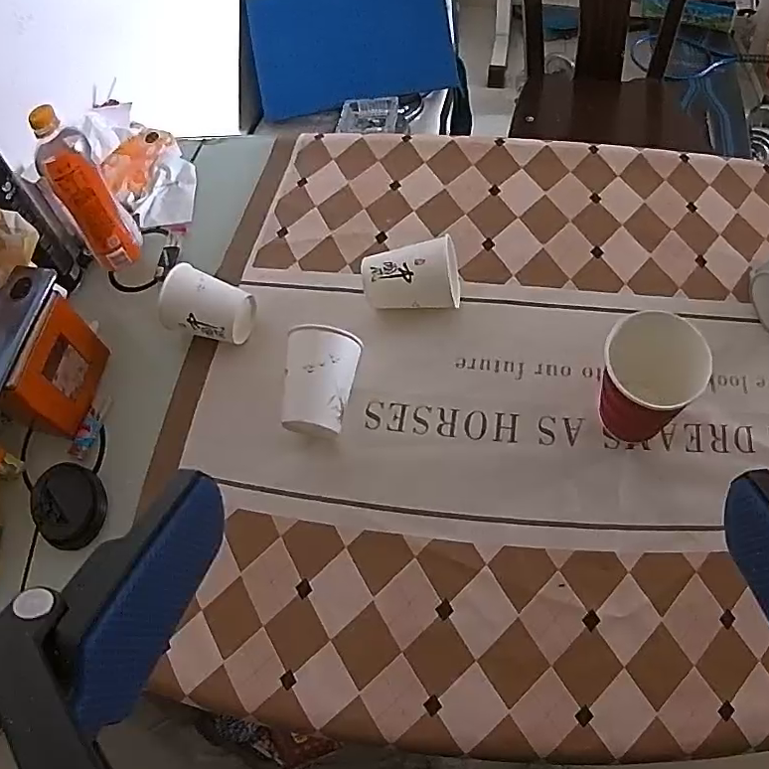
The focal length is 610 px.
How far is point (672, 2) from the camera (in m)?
1.248
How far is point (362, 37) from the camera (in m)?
1.212
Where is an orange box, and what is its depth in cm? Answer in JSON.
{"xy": [54, 363], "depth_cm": 50.3}
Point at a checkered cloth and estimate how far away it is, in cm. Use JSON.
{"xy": [565, 217], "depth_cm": 69.7}
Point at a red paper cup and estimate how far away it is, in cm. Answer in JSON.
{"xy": [651, 376], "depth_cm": 51.0}
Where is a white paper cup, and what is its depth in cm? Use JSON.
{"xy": [411, 273], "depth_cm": 58.1}
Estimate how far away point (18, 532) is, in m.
0.475
